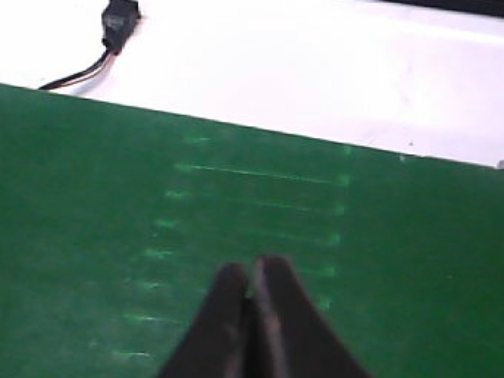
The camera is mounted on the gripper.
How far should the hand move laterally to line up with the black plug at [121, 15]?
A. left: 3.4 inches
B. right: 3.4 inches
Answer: A
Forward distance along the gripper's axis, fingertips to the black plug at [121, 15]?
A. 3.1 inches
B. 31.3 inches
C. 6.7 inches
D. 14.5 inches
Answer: D
